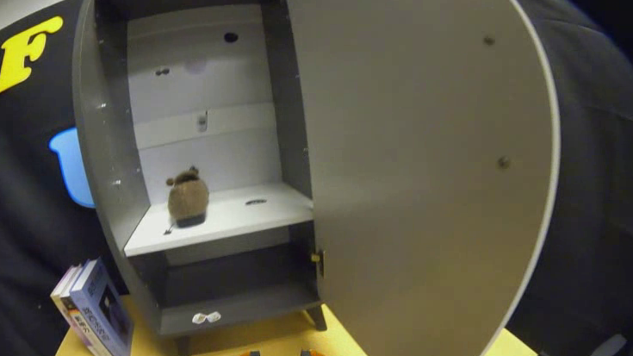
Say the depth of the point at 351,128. 31.8 cm.
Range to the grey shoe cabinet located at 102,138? 35.6 cm.
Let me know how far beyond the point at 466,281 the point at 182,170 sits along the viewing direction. 45.1 cm.
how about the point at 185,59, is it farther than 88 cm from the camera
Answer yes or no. No.
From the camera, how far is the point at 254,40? 64.5 cm.
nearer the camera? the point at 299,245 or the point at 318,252 The point at 318,252.
